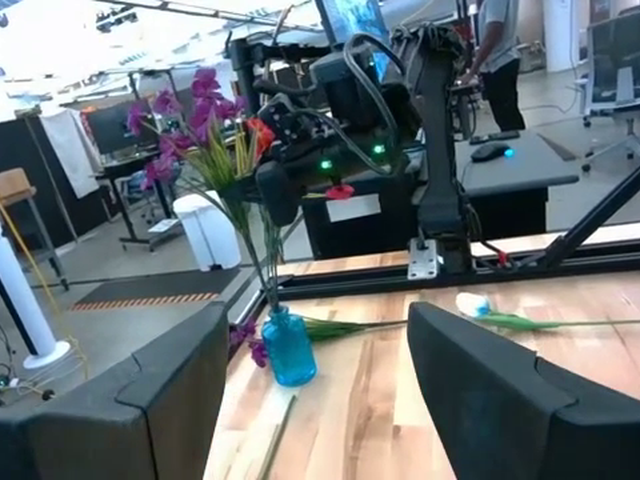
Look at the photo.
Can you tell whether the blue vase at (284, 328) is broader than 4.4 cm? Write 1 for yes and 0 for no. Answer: 1
